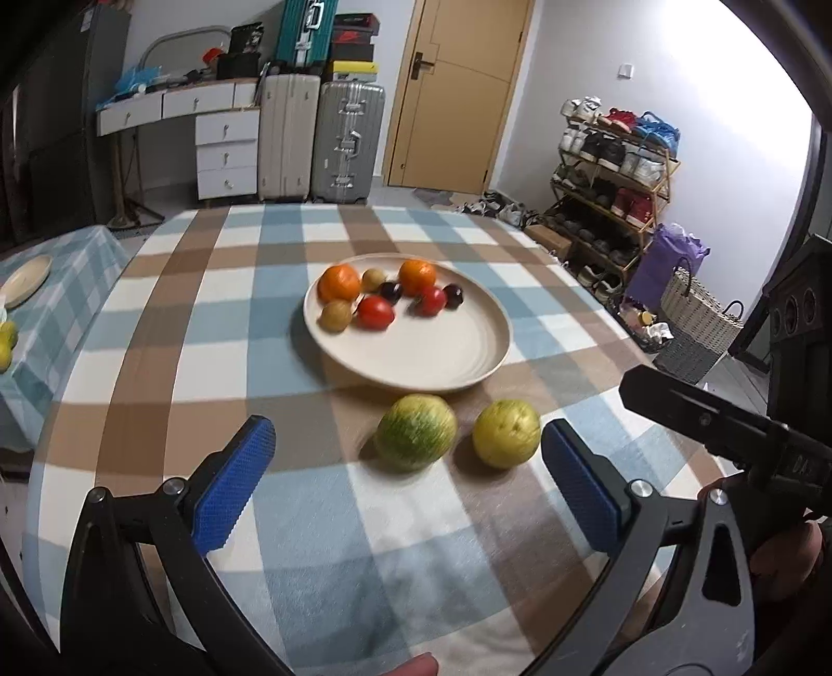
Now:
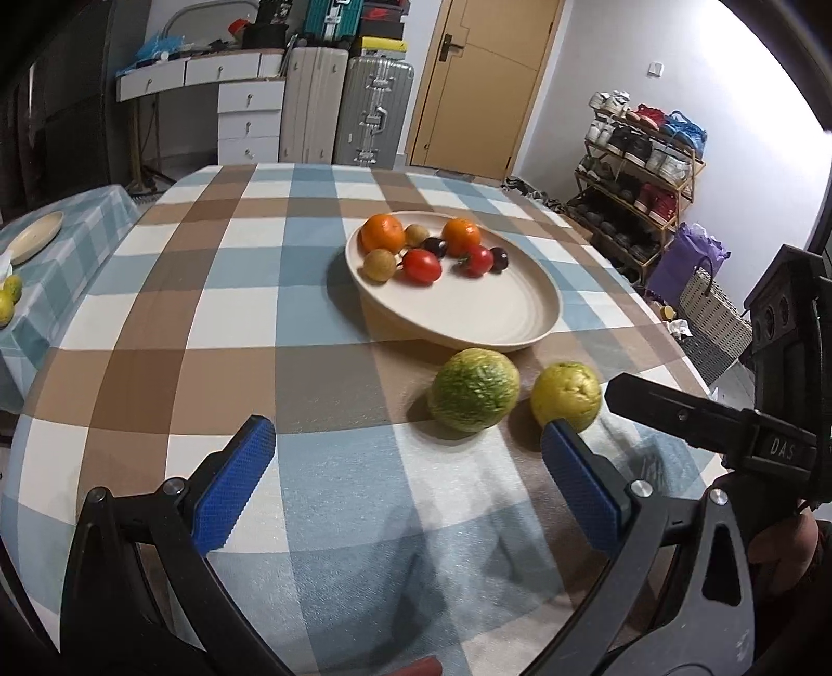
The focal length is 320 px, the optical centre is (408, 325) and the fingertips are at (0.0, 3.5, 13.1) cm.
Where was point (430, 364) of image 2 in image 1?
[383, 406]
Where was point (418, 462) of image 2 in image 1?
[369, 495]
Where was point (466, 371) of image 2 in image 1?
[401, 420]
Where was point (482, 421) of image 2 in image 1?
[419, 461]
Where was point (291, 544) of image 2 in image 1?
[265, 564]
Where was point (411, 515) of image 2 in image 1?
[365, 539]
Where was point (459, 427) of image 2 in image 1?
[402, 465]
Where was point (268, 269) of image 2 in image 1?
[239, 322]
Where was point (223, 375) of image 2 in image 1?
[204, 424]
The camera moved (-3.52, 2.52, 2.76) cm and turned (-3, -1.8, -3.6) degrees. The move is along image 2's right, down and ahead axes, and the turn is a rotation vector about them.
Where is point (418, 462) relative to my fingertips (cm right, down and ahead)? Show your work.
In image 1: (369, 495)
Lens distortion: too large to triangulate
Estimated depth ~ 18.5 cm
Right of the camera ~ 0.7 cm
Down from the camera ~ 8.5 cm
Offset = (right, down, depth) - fingertips = (0.7, 8.5, 18.5) - (0.0, 3.5, 13.1) = (0.7, 5.0, 5.4) cm
Is that point where the fingertips would close? no
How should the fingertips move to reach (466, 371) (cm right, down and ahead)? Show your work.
In image 1: (401, 420)
Lens distortion: small
Without the rotation = (401, 420) rotated by (3, 1.8, 3.6) degrees = (406, 402)
Parallax in x = 406 - 466 = -60 px
Pixels from centre = 406 - 408 = -2 px
Depth = (focal length * move right - pixels from centre * move ahead) / parallax = (320 * (-3.52) - (-2) * 2.76) / (-60) = (-1126.4 - (-5.52)) / (-60) = -1120.88 / (-60) = 18.7 cm
Right of the camera ~ 3.5 cm
Down from the camera ~ 2.8 cm
Offset = (right, down, depth) - fingertips = (3.5, 2.8, 18.7) - (0.0, 3.5, 13.1) = (3.5, -0.7, 5.6) cm
Is that point where the fingertips would close? no
